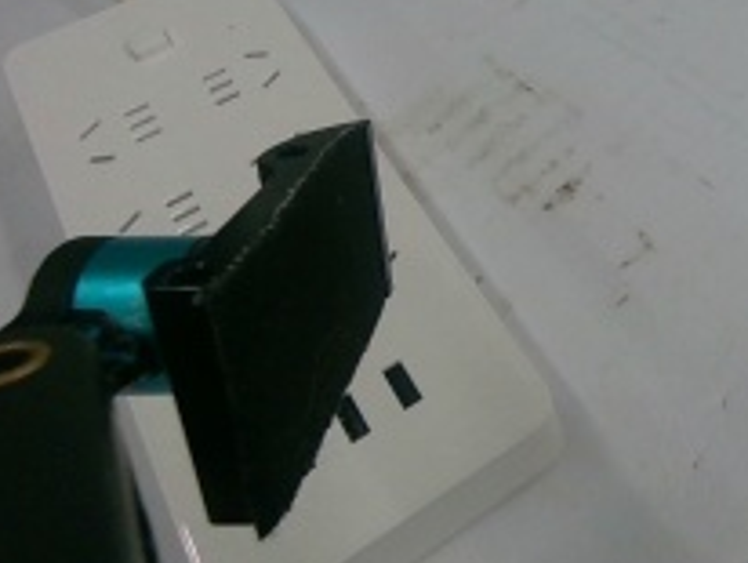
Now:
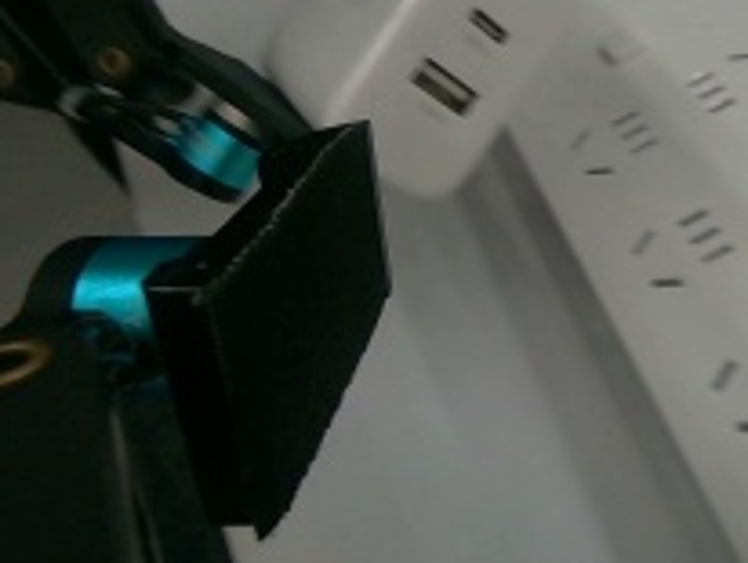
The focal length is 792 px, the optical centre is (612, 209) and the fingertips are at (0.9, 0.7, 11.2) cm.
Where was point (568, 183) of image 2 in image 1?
[70, 170]
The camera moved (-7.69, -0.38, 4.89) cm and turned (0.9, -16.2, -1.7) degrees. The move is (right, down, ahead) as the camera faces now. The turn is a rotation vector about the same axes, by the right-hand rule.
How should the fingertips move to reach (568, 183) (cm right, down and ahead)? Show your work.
Same point in image 1: (70, 170)
Lens distortion: small
Corrected for the turn = (70, 170) rotated by (-0.9, 16.2, 1.7) degrees = (353, 176)
Disparity in x = 353 - 568 = -215 px
Pixels from centre = 353 - 612 = -259 px
Depth = (focal length × move right - pixels from centre × move ahead) / disparity = (792 × (-7.69) - (-259) × 4.89) / (-215) = (-6090.48 - (-1266.51)) / (-215) = -4823.97 / (-215) = 22.4 cm
Right of the camera = (x - centre x) × depth / focal length = (568 - 612) × 22.4 / 792 = -1.2 cm
Down from the camera = (y - centre y) × depth / focal length = (183 - 209) × 22.4 / 792 = -0.7 cm
From the fingertips = (right, down, depth) - fingertips = (-1.2, -0.7, 22.4) - (0.9, 0.7, 11.2) = (-2.1, -1.4, 11.2) cm
Would the fingertips close on that exact spot? no
